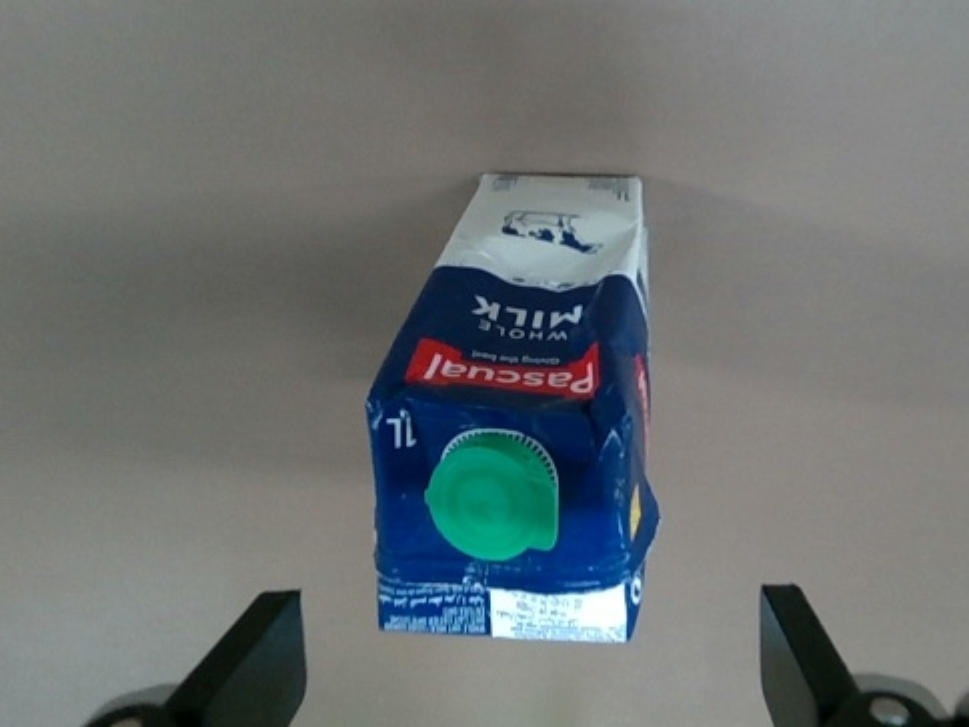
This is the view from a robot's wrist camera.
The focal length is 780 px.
TCP aim correction toward the carton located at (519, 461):
left: 0.005 metres, up: 0.021 metres
forward gap from the jaw tips along the approach axis to the carton:
0.029 metres
